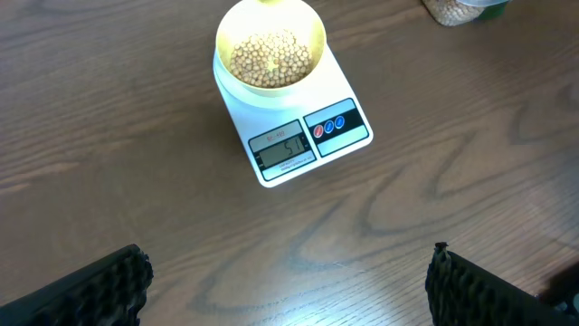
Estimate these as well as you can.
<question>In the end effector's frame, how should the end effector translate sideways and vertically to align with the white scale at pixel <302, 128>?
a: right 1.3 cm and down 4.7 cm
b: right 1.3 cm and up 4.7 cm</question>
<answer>a</answer>
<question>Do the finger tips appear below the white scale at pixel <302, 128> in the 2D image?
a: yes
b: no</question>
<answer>a</answer>
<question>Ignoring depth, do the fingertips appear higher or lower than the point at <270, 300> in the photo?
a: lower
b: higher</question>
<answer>b</answer>
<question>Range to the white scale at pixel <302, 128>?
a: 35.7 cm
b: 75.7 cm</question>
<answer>a</answer>
